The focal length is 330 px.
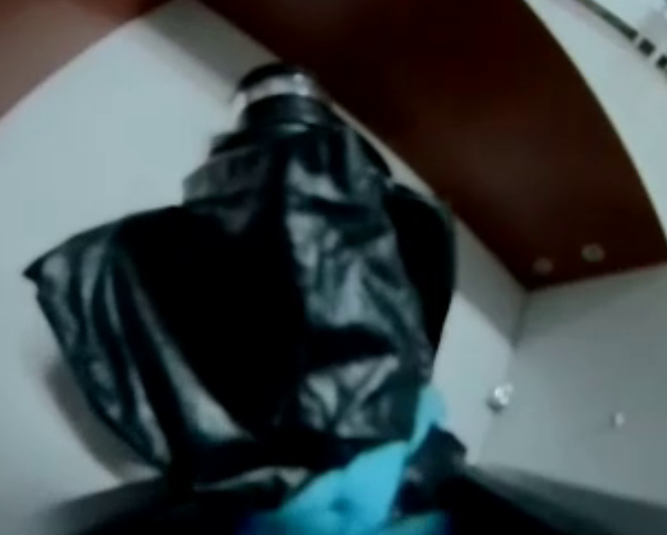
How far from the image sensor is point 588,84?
10.1 centimetres

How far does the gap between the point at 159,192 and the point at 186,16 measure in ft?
0.316

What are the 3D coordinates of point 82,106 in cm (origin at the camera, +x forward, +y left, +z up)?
(10.9, 9.8, 6.6)

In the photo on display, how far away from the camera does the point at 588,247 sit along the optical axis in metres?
0.154

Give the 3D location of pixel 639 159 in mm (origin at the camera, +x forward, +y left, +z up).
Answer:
(113, -133, 51)

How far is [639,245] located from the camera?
13.4cm

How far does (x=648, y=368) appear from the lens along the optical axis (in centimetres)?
11.0

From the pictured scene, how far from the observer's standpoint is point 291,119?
105 mm

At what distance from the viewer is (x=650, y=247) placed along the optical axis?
0.130 meters

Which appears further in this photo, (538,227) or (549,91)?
(538,227)

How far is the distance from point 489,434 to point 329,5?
0.225 m

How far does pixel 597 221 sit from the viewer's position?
14.0 cm

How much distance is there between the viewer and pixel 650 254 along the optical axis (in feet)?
0.436

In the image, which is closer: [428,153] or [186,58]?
[186,58]

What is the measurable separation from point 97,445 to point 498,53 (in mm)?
203

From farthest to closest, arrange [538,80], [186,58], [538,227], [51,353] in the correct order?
[538,227] > [186,58] > [538,80] > [51,353]

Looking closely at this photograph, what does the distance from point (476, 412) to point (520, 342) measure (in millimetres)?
56
